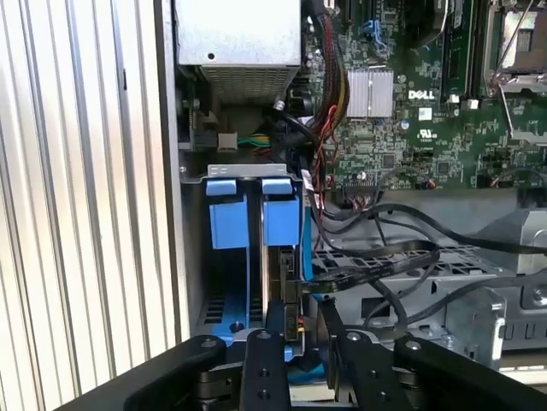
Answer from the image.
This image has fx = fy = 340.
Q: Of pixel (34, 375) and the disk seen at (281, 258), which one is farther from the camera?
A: Pixel (34, 375)
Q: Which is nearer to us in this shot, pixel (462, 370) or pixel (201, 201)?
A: Pixel (462, 370)
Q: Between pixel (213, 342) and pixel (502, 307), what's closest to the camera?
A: Pixel (213, 342)
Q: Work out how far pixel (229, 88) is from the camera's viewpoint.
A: About 0.230 m
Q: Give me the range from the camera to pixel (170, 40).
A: About 0.162 m
